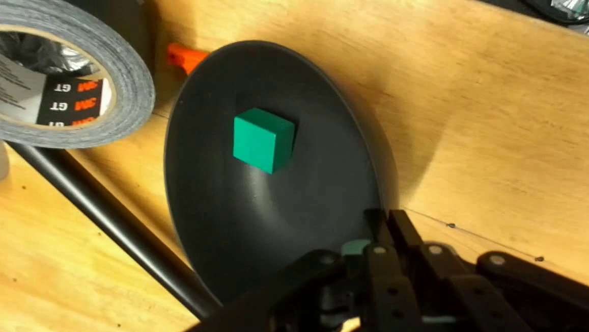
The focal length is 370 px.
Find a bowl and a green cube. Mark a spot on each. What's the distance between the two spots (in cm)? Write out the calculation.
Bowl: at (318, 194), depth ≈ 24.8 cm
Green cube: at (256, 143), depth ≈ 23.3 cm
Difference across the image ≈ 5.0 cm
Depth difference = 24.8 − 23.3 = 1.5 cm
Total distance = √(difference across the image² + depth difference²) = √(5.0² + 1.5²) = 5.2 cm
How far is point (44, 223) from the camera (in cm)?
42.0
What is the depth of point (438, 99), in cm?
25.1
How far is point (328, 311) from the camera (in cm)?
12.2
